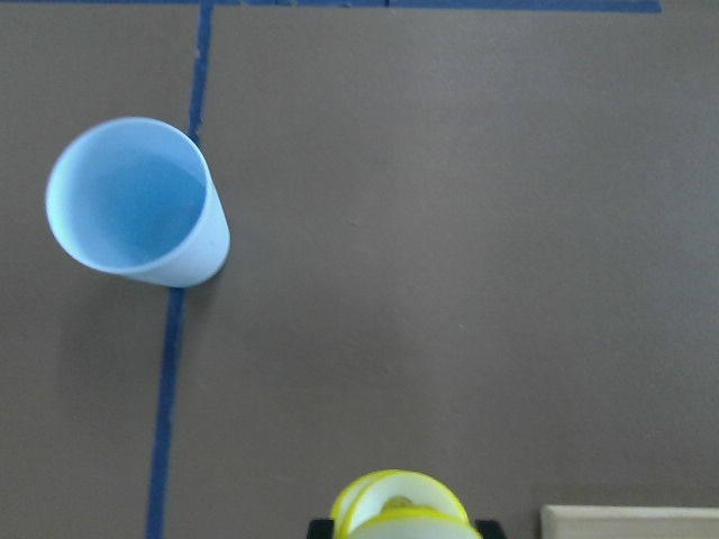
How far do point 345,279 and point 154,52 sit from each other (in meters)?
0.208

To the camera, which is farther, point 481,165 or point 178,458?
point 481,165

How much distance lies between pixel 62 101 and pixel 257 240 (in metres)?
0.168

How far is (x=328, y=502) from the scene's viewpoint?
290 millimetres

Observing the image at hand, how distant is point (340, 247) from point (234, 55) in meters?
0.156

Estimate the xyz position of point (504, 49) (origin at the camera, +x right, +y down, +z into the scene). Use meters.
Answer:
(0.099, -0.151, 0.359)

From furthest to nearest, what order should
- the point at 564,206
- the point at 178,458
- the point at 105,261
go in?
1. the point at 564,206
2. the point at 178,458
3. the point at 105,261

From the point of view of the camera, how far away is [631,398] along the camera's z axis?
0.304 meters

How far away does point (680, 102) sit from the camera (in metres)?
0.349

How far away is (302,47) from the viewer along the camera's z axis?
0.359 m

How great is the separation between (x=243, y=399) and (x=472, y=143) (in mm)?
217

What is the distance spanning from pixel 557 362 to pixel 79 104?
0.350 metres

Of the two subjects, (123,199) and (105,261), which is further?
(123,199)

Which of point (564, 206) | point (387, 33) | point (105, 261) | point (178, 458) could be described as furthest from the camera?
point (387, 33)

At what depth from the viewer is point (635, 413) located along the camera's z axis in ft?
0.990

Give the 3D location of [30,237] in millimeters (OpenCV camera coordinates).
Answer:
(-208, -19, 326)

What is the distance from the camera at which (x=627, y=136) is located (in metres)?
0.343

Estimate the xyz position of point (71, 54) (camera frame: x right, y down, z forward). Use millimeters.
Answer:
(-200, -147, 357)

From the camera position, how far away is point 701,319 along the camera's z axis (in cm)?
31.5

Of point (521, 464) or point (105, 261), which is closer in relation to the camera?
point (105, 261)

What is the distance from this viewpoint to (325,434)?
0.299m

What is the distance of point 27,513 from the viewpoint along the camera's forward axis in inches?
11.32

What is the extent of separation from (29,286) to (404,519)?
0.945 ft
